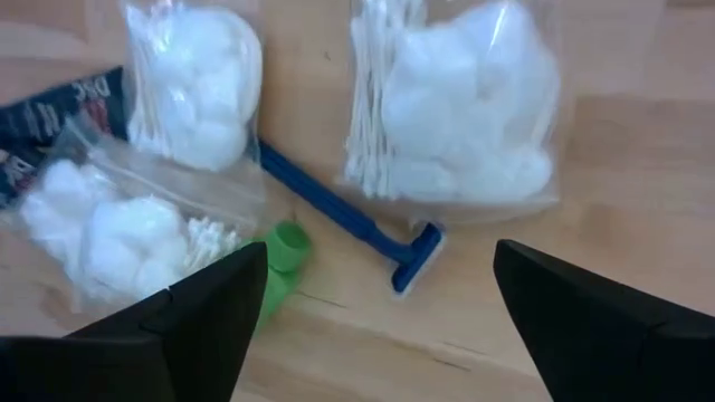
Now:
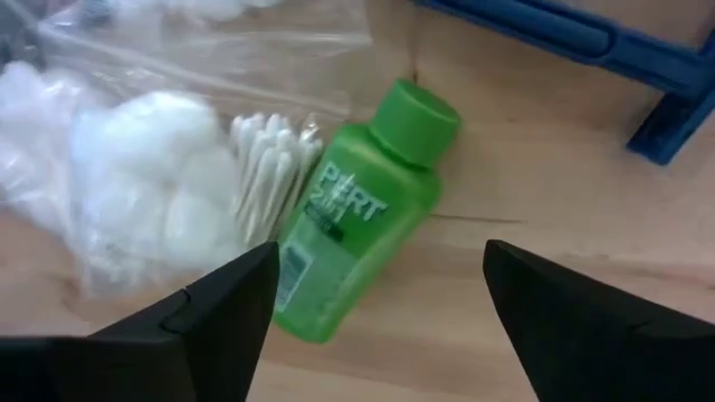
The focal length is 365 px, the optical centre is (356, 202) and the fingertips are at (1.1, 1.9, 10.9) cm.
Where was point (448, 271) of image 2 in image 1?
[306, 329]
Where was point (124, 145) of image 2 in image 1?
[121, 225]
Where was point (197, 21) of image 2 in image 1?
[179, 165]
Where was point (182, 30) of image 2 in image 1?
[168, 168]
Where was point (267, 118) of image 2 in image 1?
[210, 222]
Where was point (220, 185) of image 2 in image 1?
[175, 258]
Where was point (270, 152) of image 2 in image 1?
[209, 243]
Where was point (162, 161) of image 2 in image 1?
[143, 238]
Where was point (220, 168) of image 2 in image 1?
[177, 247]
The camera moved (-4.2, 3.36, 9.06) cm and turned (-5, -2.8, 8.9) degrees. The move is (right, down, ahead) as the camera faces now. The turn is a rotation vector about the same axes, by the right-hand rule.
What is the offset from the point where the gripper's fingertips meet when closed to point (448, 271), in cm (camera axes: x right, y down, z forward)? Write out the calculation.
Match in image 1: (306, 329)
Lens distortion: small
Corrected for the turn = (306, 329) rotated by (5, 2.8, -8.9) degrees = (342, 299)
Parallax in x = 342 - 448 = -106 px
Pixels from centre = 342 - 356 = -14 px
Depth = (focal length * move right - pixels from centre * move ahead) / parallax = (365 * (-4.2) - (-14) * 9.06) / (-106) = (-1533 - (-126.84)) / (-106) = -1406.16 / (-106) = 13.3 cm
Right of the camera = (x - centre x) * depth / focal length = (448 - 356) * 13.3 / 365 = 3.4 cm
Down from the camera = (y - centre y) * depth / focal length = (271 - 202) * 13.3 / 365 = 2.5 cm
Offset = (right, down, depth) - fingertips = (3.4, 2.5, 13.3) - (1.1, 1.9, 10.9) = (2.3, 0.6, 2.4) cm
Would the fingertips close on that exact spot? no
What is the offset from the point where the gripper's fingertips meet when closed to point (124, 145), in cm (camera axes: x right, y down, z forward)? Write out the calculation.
Match in image 1: (121, 225)
Lens distortion: small
Corrected for the turn = (121, 225) rotated by (5, 2.8, -8.9) degrees = (150, 227)
Parallax in y = 227 - 145 = 82 px
Pixels from centre = 227 - 202 = 25 px
Depth = (focal length * move down - pixels from centre * move ahead) / parallax = (365 * 3.36 - 25 * 9.06) / 82 = (1226.4 - 226.5) / 82 = 999.9 / 82 = 12.2 cm
Right of the camera = (x - centre x) * depth / focal length = (124 - 356) * 12.2 / 365 = -7.8 cm
Down from the camera = (y - centre y) * depth / focal length = (145 - 202) * 12.2 / 365 = -1.9 cm
Offset = (right, down, depth) - fingertips = (-7.8, -1.9, 12.2) - (1.1, 1.9, 10.9) = (-8.9, -3.8, 1.3) cm
Would the fingertips close on that exact spot? no
